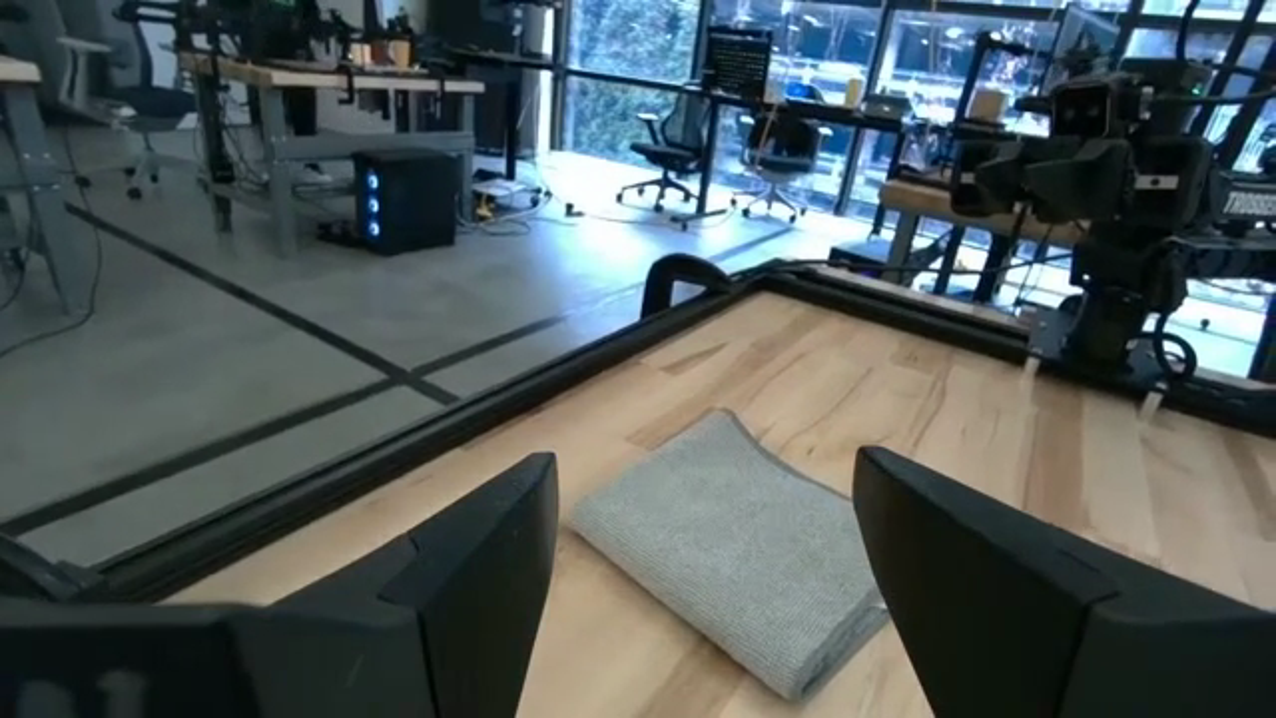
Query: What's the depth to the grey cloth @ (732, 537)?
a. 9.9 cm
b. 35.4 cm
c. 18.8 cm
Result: b
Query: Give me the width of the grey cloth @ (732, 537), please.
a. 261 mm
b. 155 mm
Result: b
